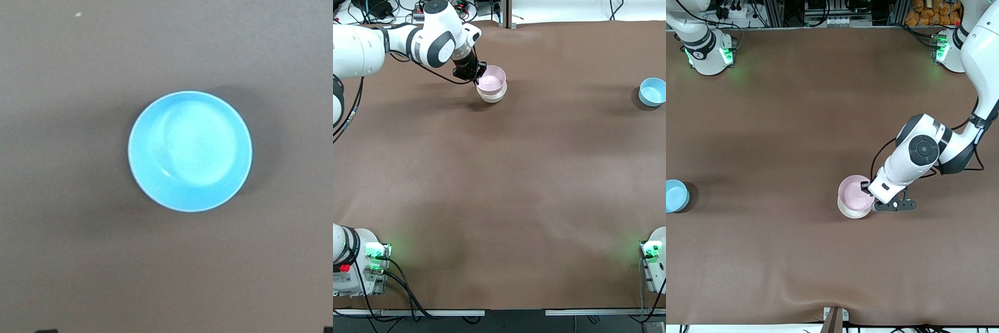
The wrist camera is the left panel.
need width of the blue bowl at 189,151
(in inches) -> 4.9
What's the camera's distance to the blue bowl at 189,151, in inches? -> 18.8
